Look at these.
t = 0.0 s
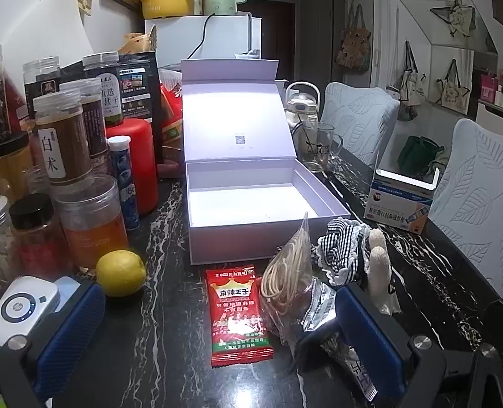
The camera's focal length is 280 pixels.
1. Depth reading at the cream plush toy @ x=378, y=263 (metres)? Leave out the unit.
0.239
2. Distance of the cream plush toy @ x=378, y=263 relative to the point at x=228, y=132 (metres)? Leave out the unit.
0.404
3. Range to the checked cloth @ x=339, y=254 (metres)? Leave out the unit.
0.278
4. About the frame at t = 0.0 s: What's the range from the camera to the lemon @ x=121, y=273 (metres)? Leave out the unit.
0.267
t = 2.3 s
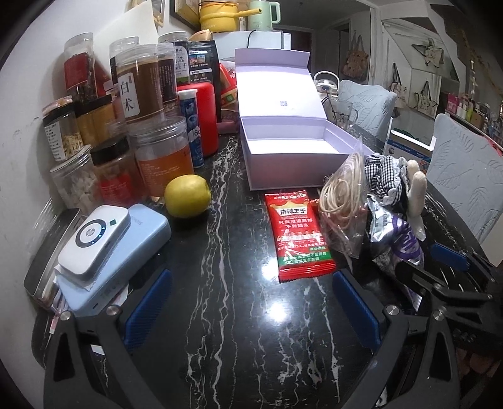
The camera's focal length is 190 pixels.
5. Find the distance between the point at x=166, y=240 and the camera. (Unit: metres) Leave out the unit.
0.207
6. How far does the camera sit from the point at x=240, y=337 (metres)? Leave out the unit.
0.133
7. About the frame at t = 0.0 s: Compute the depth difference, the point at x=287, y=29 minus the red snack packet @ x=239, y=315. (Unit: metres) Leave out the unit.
3.195
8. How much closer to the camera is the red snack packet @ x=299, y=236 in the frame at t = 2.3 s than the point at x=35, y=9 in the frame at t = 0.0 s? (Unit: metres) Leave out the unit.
0.100
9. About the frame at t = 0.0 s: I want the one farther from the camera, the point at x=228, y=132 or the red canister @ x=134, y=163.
point at x=228, y=132
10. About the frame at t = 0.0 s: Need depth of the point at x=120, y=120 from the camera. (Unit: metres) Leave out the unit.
0.391
